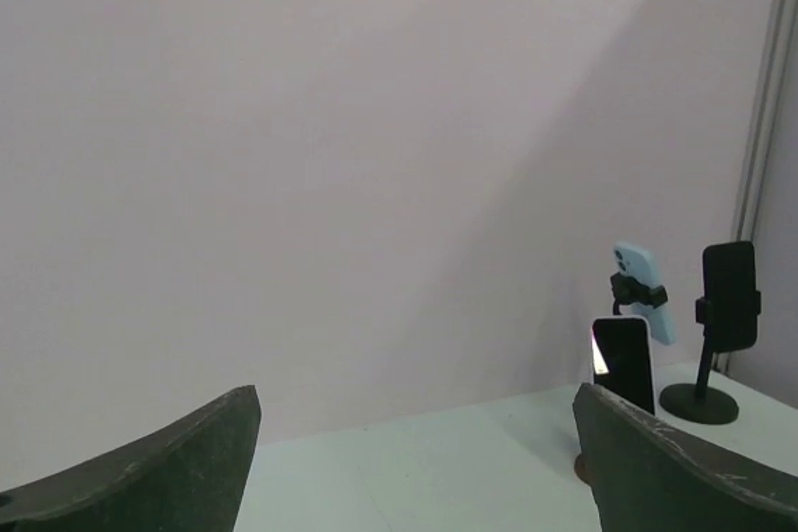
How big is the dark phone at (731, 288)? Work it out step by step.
Actual span ~ 15.0 cm
Opposite edges: (730, 242), (733, 350)
Span in pixels = sqrt((733 - 730)**2 + (350 - 242)**2) = 108 px
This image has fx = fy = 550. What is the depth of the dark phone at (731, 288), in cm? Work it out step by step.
Depth = focal length * actual span / span in pixels = 550 * 15.0 / 108 = 76.4 cm
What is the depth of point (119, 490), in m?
0.081
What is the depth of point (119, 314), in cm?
64.0
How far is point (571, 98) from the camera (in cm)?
77.3
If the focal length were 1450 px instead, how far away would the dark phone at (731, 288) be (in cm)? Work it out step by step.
Depth = focal length * actual span / span in pixels = 1450 * 15.0 / 108 = 201.4 cm
